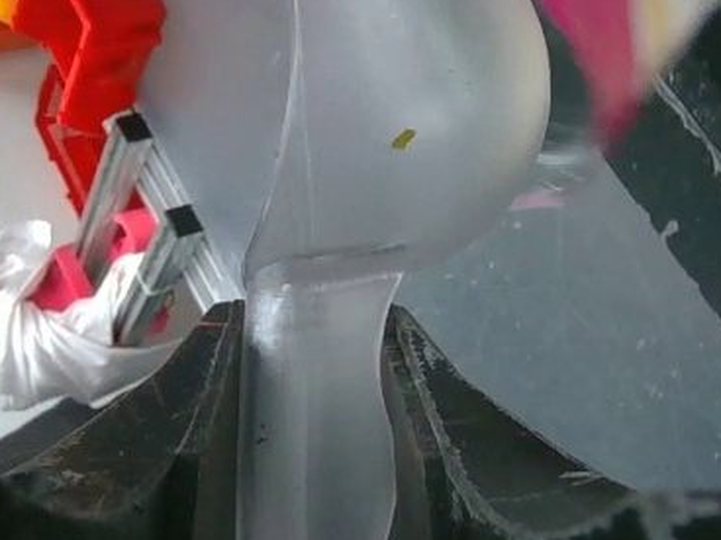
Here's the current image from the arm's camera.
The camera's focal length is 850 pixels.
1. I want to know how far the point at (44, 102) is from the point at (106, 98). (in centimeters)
Looks like 230.6cm.
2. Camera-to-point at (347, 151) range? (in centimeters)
That's 11.1cm.
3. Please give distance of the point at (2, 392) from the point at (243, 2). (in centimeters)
It's about 57.6cm.
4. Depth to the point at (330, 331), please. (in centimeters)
Looks like 12.0cm.
